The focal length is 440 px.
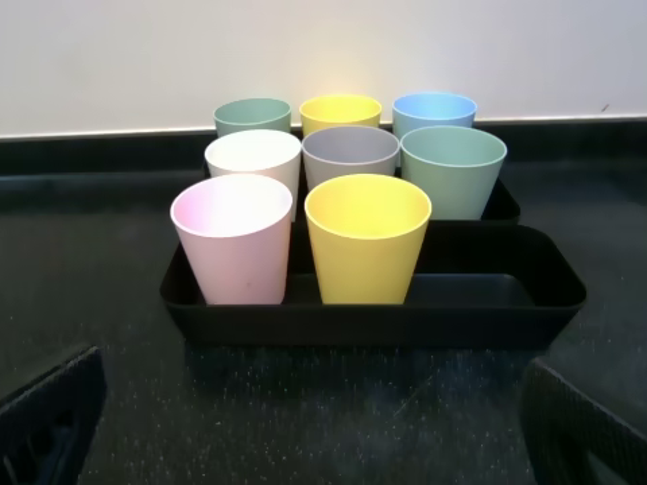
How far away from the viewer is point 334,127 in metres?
0.356

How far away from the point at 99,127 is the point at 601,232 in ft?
1.660

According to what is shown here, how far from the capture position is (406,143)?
1.109 ft

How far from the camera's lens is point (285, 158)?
13.60 inches

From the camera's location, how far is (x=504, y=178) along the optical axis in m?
0.470

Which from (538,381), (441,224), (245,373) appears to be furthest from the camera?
(441,224)

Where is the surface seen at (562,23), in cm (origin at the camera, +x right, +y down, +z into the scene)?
(22.2, -20.5, 42.5)

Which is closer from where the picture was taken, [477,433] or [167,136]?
[477,433]

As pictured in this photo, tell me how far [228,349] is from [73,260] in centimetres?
18.4

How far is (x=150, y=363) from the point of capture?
27.5cm

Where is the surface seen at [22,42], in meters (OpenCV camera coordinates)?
(-0.305, -0.203, 0.415)

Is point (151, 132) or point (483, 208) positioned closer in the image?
point (483, 208)

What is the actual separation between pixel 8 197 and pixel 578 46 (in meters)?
0.608

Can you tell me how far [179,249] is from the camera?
0.298m

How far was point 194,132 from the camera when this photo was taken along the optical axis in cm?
46.1

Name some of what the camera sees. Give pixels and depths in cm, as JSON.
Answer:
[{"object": "faintly glossy black plastic tray", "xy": [547, 270], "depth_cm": 30.3}]

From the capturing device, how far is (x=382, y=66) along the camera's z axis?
43.9 cm

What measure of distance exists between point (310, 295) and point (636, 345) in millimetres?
209
